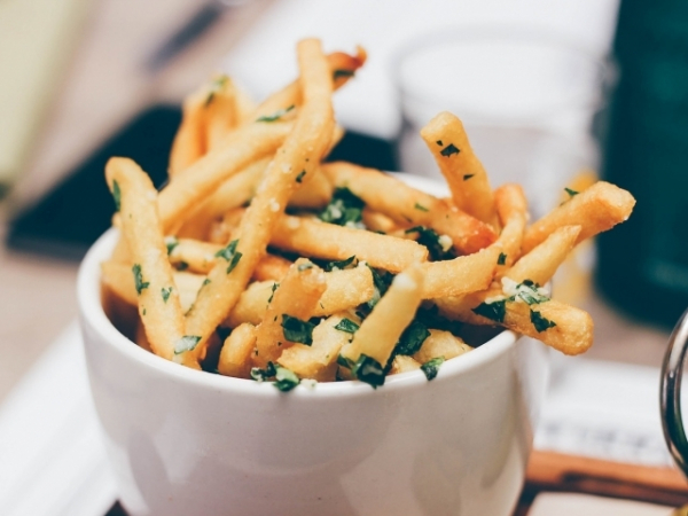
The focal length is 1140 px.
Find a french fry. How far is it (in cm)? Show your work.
Location: (270, 193)
Opposite edges: (201, 346), (327, 64)
Size in the image = √((327 − 201)² + (346 − 64)²) = 309 px
Actual size ≈ 6.9 cm
Distance from the camera = focal length × actual size / size in the image = 1140 × 6.9 / 309 = 25.5 cm
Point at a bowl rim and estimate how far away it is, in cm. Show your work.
Location: (252, 387)
Opposite edges: (80, 318), (497, 359)
Size in the image = √((497 − 80)² + (359 − 318)²) = 419 px
Actual size ≈ 8.9 cm
Distance from the camera = focal length × actual size / size in the image = 1140 × 8.9 / 419 = 24.2 cm
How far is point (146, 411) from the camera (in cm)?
24.5
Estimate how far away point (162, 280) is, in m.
0.252
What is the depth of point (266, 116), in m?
0.276
